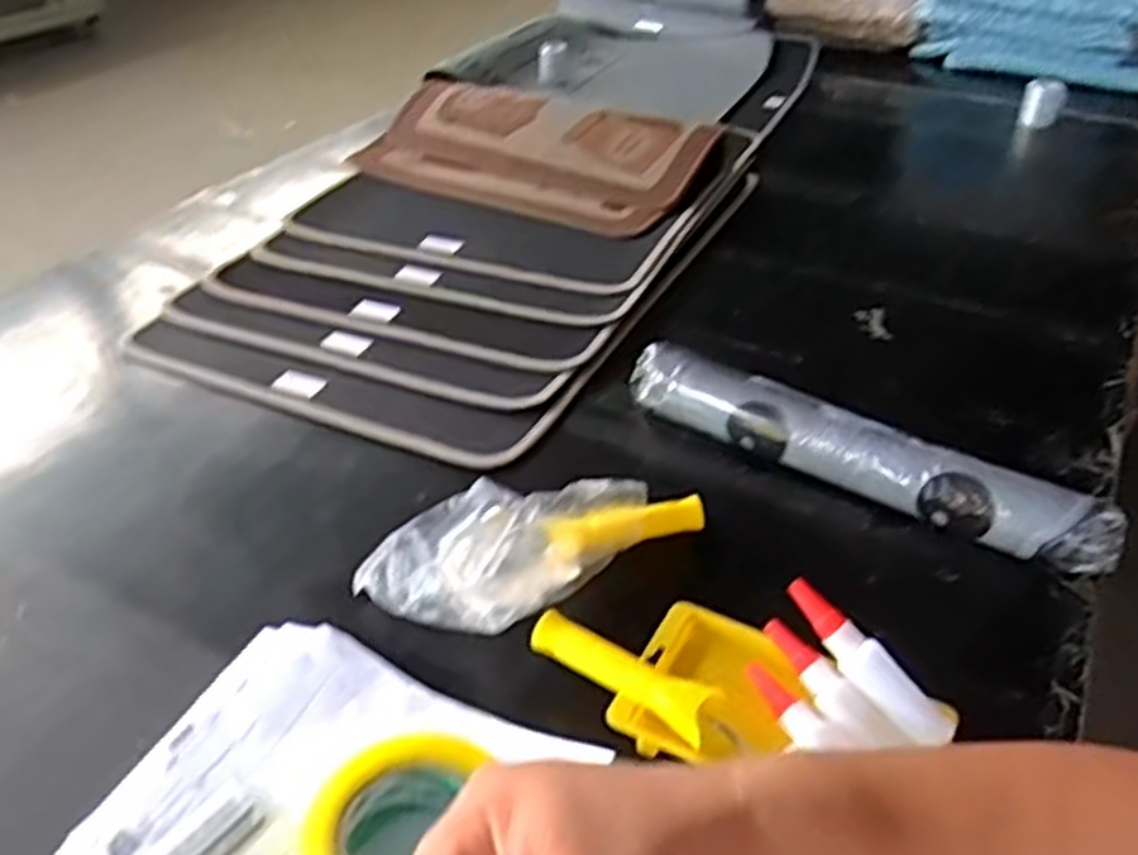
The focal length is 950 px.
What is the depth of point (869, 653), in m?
0.615
